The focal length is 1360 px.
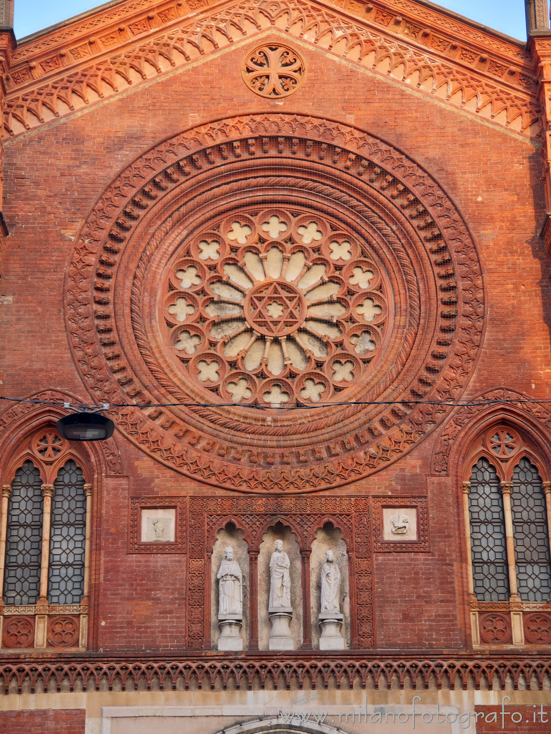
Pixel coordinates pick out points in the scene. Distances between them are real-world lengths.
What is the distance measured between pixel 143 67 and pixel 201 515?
8189 mm

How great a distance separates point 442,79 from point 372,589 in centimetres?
928

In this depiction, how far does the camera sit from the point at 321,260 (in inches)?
929

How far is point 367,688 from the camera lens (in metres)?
20.1

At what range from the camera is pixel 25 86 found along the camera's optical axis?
77.5ft

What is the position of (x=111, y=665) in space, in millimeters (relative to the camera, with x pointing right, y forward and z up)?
(-2424, 20016, -4409)

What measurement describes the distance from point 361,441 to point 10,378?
5.69m

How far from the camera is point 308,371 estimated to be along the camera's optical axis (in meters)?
22.8

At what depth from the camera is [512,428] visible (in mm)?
22047

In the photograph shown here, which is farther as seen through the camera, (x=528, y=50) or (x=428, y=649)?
(x=528, y=50)

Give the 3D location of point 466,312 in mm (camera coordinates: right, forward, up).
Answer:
(3163, 22453, 894)

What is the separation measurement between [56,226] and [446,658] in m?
9.47

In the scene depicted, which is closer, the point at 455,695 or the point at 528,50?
the point at 455,695

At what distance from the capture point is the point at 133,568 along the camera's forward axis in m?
20.7

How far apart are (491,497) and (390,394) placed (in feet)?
7.61

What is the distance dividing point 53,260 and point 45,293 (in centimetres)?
63

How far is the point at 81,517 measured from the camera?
70.2 feet

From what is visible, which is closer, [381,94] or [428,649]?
[428,649]

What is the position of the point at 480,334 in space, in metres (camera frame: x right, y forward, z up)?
(3.37, 22.31, 0.53)

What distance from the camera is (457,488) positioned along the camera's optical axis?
21453 millimetres

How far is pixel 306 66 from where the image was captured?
2417 cm
